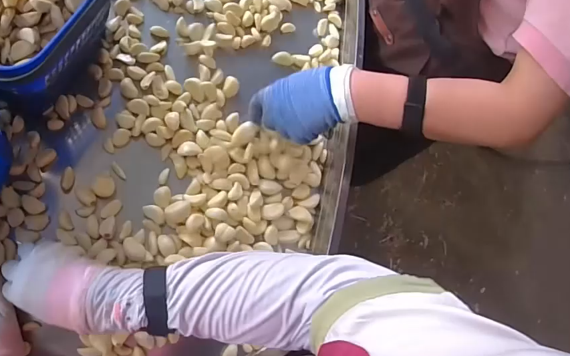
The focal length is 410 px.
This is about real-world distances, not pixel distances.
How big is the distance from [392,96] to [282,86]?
13.5 centimetres

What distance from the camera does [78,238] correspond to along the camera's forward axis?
43.7cm

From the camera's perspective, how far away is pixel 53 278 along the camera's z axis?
340 mm

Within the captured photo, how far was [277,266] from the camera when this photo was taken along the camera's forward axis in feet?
1.161

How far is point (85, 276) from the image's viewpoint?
13.69 inches

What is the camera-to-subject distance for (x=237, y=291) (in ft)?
1.131

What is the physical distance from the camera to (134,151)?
49.6cm

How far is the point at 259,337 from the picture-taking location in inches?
13.63

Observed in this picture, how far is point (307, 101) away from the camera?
1.540 ft

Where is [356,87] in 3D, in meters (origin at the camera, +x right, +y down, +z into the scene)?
(0.084, -0.099, 0.449)

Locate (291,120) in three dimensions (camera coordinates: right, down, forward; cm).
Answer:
(0.9, -6.7, 48.0)

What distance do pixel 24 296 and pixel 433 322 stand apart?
366 mm

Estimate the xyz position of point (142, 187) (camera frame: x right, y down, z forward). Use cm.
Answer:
(-17.7, 1.2, 48.6)

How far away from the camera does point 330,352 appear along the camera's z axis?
284 millimetres
